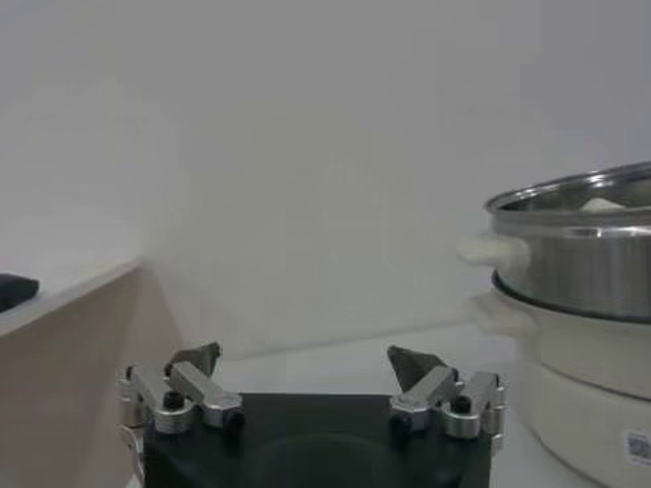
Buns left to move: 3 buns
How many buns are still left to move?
There are 3 buns left to move.
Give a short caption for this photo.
Robot gripper beside a steamer pot
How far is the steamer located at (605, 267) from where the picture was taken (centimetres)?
I'd estimate 30.4 centimeters.
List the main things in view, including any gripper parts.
Steamer pot, gripper fingers, black object, white wall
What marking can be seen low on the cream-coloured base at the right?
It has a small white label with a dark square code printed on it.
